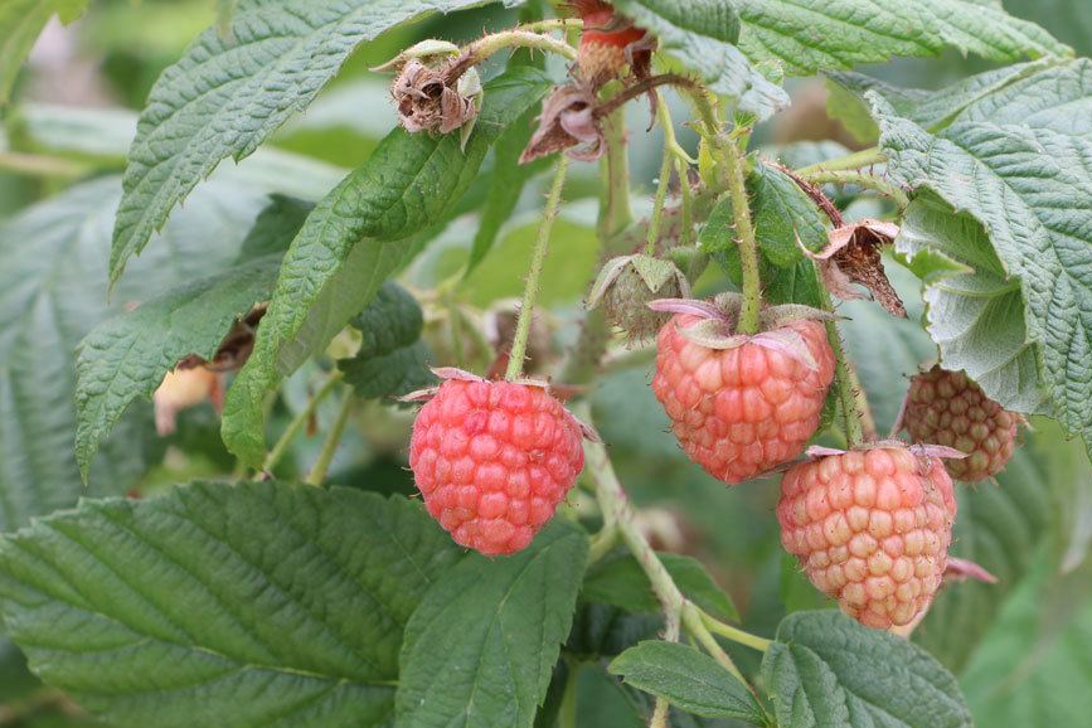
What's the range from the camera to the withered flower at x=858, y=262?
Options: 24.6 centimeters | 52.8 centimeters
Answer:
24.6 centimeters
What's the range from the camera to the green leaf at x=1072, y=244?
Options: 23.8 centimeters | 16.4 centimeters | 11.3 centimeters
Answer:
23.8 centimeters
What's the range from the camera to the thorny stem at x=534, y=273?
Options: 78.2 centimeters | 44.3 centimeters | 14.2 centimeters | 25.0 centimeters
Answer:
25.0 centimeters
What's the range from the camera to the ripe red raspberry at x=739, y=386?
Options: 188.7 centimeters | 47.4 centimeters | 94.6 centimeters | 23.8 centimeters
Answer:
23.8 centimeters
What's the range from the camera to the spot at x=22, y=29?
Options: 29.6 centimeters | 43.9 centimeters | 20.0 centimeters | 65.0 centimeters
Answer:
29.6 centimeters
What's the range from the camera to the spot at x=875, y=471?
Options: 94.2 centimeters | 24.6 centimeters | 12.6 centimeters | 48.1 centimeters
Answer:
24.6 centimeters
What's the depth of the spot at x=936, y=216 in this frame?
Options: 24.3 centimeters | 44.3 centimeters
Answer:
24.3 centimeters
